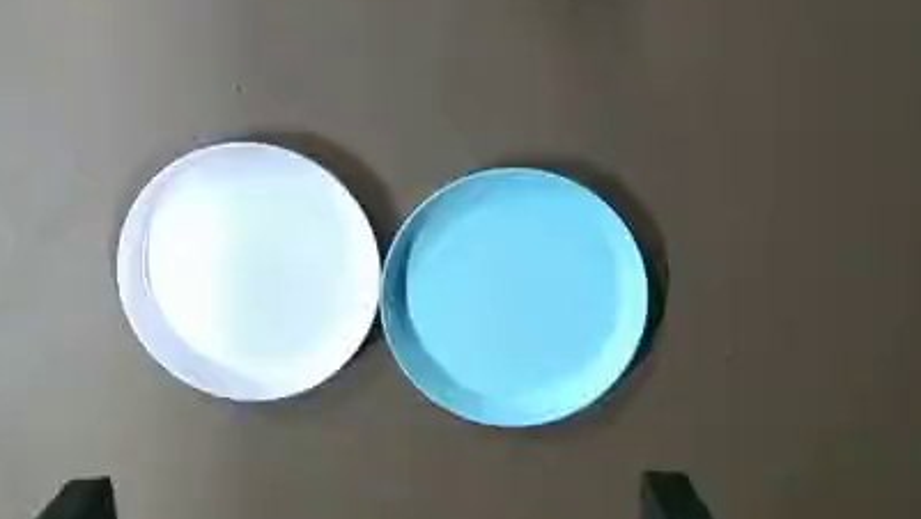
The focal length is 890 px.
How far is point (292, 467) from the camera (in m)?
0.656
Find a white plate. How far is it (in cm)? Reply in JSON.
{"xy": [251, 272], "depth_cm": 62.9}
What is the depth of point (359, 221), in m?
0.610
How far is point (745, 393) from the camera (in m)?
0.633
